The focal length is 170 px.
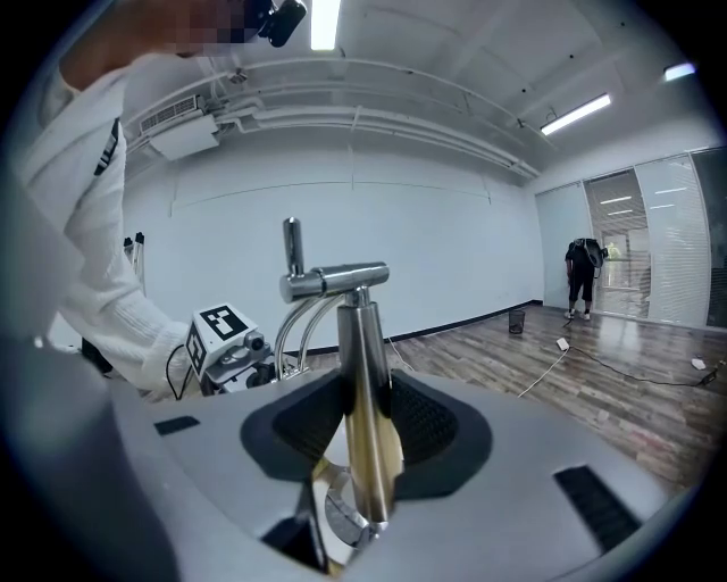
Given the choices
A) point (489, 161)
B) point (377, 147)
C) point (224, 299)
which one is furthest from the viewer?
point (489, 161)

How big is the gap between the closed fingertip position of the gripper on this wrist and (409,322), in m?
2.30

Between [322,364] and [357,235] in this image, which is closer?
[322,364]

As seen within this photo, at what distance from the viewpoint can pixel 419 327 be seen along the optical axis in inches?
91.09

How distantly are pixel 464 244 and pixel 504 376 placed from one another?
197.5cm

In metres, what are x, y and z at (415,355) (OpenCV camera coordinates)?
(0.566, 0.770, 1.807)

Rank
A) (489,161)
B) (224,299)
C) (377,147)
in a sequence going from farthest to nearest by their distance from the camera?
(489,161)
(377,147)
(224,299)

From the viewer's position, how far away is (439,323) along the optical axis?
2.38m

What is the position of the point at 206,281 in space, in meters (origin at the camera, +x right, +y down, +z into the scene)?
(-2.041, -0.067, 1.749)

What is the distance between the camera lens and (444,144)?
1.98 meters

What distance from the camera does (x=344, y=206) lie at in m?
2.07

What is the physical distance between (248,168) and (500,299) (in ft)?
14.84

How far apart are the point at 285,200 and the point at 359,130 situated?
1.59 meters

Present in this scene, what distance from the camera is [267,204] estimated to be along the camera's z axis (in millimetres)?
1883

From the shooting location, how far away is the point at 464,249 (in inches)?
96.14

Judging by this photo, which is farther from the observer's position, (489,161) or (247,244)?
(489,161)

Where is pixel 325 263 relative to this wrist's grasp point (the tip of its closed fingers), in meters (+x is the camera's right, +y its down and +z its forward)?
(-0.470, -0.338, 1.940)

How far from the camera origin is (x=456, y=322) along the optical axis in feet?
7.99

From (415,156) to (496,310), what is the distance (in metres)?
2.97

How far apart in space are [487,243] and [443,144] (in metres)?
1.76

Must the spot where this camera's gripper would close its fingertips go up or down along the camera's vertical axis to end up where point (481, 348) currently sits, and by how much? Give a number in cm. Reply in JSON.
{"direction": "down", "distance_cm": 66.4}

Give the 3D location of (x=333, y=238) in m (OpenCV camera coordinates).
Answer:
(-0.386, -0.598, 2.057)

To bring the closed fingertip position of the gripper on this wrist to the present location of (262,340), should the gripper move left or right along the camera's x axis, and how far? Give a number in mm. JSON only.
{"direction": "left", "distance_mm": 140}

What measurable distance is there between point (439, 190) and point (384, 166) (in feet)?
3.01

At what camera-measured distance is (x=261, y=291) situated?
1.90 metres

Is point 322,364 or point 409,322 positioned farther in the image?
point 409,322

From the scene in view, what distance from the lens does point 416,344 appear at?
2062 mm
